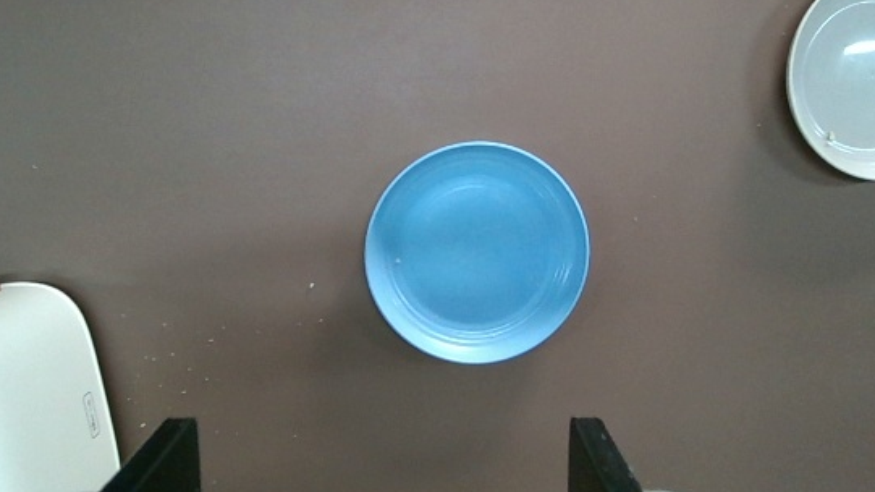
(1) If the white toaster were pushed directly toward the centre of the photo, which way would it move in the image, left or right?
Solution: right
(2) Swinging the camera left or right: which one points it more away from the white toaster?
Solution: right
